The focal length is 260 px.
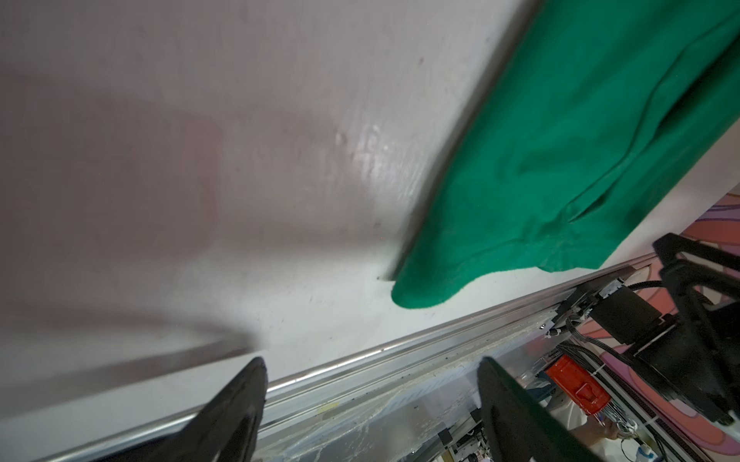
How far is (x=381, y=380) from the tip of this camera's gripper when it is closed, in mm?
112

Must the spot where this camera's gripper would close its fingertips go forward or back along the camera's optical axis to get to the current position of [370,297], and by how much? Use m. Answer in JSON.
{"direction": "forward", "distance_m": 0.024}

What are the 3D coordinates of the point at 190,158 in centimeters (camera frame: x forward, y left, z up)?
(5.3, 3.7, 1.3)

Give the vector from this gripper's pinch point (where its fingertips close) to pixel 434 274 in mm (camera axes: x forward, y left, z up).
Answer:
(11, -26, 33)

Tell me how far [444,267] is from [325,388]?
0.105m

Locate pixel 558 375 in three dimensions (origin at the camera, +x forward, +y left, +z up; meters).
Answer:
(0.660, -0.475, -0.352)

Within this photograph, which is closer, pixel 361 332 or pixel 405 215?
pixel 405 215

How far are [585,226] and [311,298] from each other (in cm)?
17.3

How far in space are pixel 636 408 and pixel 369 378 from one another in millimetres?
729

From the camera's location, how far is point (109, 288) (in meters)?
0.061

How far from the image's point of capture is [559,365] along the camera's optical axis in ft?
2.166

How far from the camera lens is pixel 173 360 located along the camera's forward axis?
85 millimetres

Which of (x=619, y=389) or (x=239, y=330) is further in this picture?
(x=619, y=389)

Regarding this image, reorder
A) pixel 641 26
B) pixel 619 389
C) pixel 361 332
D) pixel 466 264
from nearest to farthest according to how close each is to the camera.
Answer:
pixel 641 26 → pixel 466 264 → pixel 361 332 → pixel 619 389

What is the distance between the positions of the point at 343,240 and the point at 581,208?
0.123 meters

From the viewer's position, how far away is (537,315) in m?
0.313

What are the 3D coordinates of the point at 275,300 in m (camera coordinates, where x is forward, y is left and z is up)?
(0.091, 0.034, -0.024)

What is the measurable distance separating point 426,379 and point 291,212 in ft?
0.730

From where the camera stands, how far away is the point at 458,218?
9.6 centimetres

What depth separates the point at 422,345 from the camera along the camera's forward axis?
190 millimetres

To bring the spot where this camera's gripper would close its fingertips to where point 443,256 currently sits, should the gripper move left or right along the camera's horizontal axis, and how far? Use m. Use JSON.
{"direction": "right", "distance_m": 0.029}

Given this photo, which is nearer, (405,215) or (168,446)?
(168,446)

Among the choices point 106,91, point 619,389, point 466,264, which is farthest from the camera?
point 619,389

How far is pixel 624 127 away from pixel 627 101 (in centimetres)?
1.3

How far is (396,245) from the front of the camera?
0.336 ft

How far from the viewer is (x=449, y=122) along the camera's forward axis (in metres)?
0.075

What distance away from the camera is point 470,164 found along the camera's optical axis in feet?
0.272
